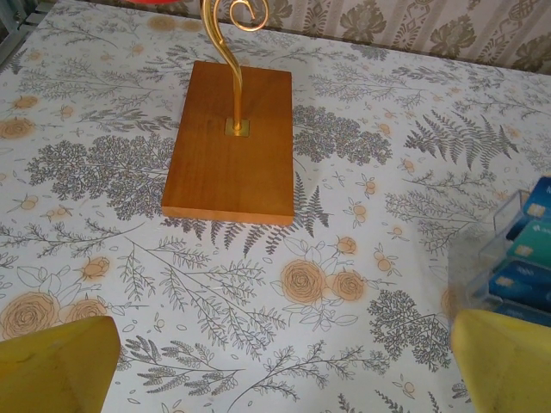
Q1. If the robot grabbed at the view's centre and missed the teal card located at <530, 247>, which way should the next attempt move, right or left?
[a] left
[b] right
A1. [b] right

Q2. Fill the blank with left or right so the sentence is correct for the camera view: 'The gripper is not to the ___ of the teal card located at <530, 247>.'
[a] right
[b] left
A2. [a] right

